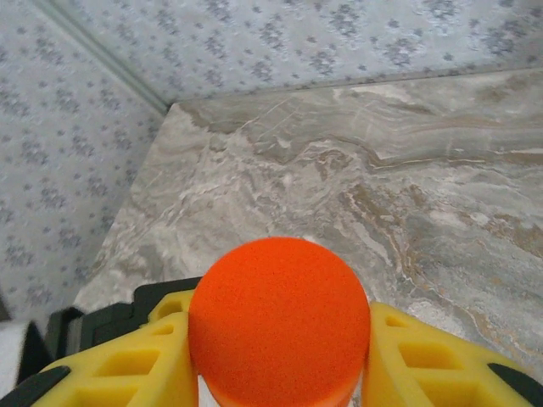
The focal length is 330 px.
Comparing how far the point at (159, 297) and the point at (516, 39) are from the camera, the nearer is the point at (159, 297).
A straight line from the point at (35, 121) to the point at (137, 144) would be 0.207 m long.
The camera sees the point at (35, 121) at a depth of 0.589 m.
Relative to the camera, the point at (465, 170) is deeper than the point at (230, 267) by 0.283 m.
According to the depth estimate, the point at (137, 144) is 0.760 m from the camera.
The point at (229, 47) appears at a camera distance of 0.552 m.
